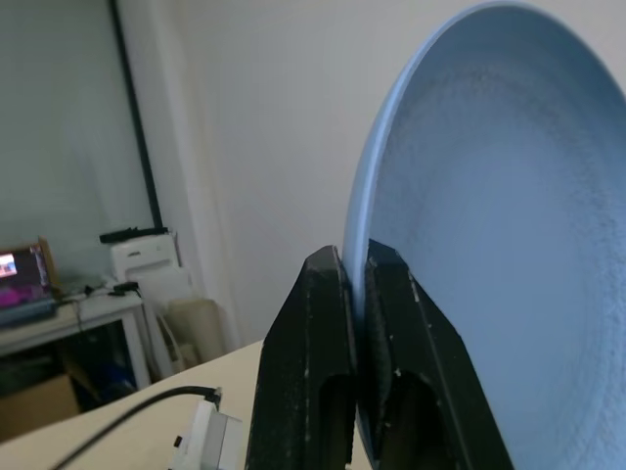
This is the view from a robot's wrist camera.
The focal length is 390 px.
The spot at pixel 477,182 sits 142 mm from the camera.
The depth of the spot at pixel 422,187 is 123 mm.
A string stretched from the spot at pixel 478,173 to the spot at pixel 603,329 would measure 95 mm.
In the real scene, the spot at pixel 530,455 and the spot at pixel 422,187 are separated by 103 mm, point to point.
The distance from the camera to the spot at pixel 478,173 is 142 mm.
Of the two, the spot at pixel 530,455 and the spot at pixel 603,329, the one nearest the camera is the spot at pixel 530,455.
